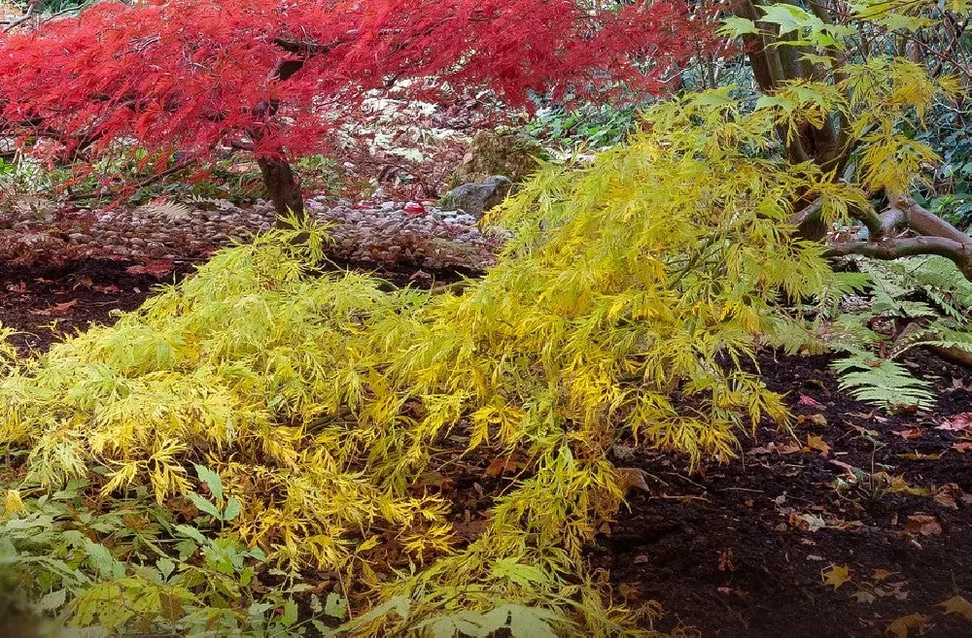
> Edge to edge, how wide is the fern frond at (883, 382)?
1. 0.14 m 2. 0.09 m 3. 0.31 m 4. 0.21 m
1
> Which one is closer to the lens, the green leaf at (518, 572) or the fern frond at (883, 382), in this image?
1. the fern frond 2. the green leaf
2
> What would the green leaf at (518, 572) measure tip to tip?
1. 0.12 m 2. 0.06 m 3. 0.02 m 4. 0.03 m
1
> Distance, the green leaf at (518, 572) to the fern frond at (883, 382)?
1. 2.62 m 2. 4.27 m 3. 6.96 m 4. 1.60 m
4
